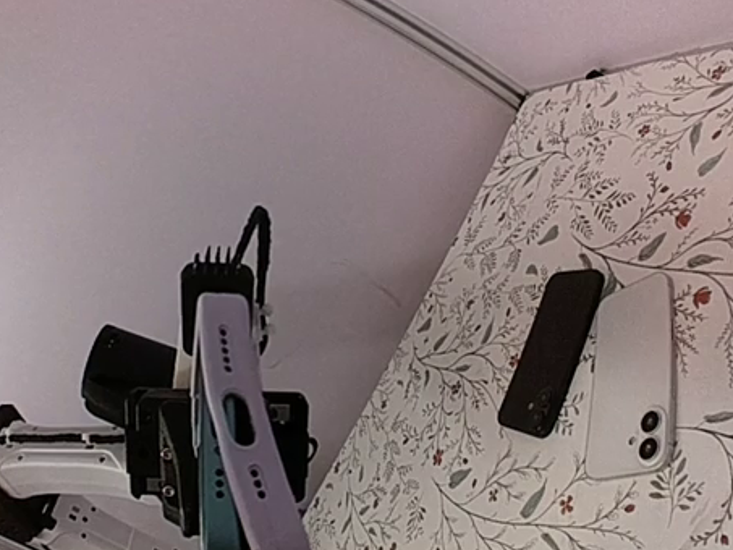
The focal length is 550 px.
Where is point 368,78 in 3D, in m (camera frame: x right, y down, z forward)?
(0.004, -0.279, 0.753)

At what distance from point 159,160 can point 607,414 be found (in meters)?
0.619

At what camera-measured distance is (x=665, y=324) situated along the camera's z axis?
340 mm

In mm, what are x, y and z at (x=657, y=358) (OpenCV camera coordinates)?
(196, 53, 333)

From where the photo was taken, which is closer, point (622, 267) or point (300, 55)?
point (622, 267)

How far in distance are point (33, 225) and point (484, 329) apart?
1.981 feet

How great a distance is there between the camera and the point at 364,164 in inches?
30.29

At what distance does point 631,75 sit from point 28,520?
0.762 metres

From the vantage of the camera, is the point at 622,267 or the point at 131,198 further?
the point at 131,198

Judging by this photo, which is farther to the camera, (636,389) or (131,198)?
(131,198)

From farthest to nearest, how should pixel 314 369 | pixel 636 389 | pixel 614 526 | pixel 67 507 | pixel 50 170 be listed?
1. pixel 314 369
2. pixel 50 170
3. pixel 67 507
4. pixel 636 389
5. pixel 614 526

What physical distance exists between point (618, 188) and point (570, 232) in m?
0.066

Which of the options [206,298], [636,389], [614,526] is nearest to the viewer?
[206,298]

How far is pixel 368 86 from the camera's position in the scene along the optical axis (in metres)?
0.755

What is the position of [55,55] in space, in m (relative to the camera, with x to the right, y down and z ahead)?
(-0.423, -0.309, 0.639)

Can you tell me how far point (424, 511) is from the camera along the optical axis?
49.7cm

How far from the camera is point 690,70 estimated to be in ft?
1.393

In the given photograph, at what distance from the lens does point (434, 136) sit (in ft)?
2.586

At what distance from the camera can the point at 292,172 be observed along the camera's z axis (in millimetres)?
747

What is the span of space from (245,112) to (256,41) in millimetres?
103

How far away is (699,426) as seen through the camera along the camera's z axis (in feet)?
0.922

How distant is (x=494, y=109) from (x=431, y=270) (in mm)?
266

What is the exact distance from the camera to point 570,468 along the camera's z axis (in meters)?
0.365
